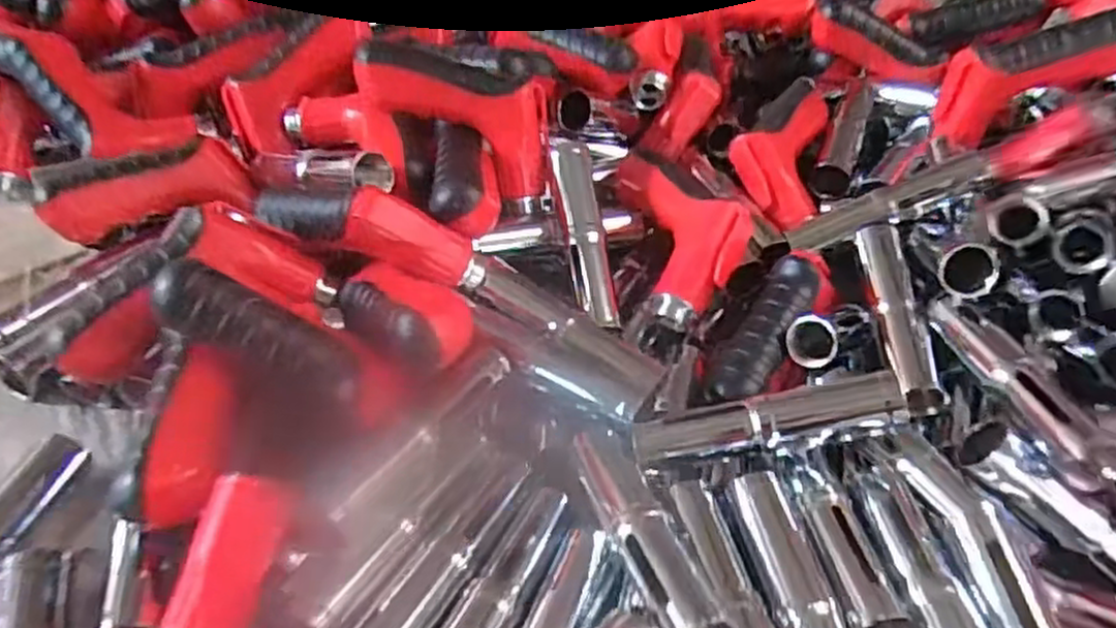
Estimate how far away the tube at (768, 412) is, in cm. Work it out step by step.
Opposite edges: (634, 449), (901, 391)
True size: about 12.9 cm
Size in pixels = sqrt((901 - 634)^2 + (449 - 391)^2) = 273 px
Focal length: about 810 px
Depth = focal length * true size / size in pixels = 810 * 12.9 / 273 = 38.3 cm
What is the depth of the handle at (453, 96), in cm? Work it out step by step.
Opposite edges: (357, 83), (552, 83)
True size: about 12.1 cm
Size in pixels = 552 - 357 = 195 px
Depth = focal length * true size / size in pixels = 810 * 12.1 / 195 = 50.3 cm
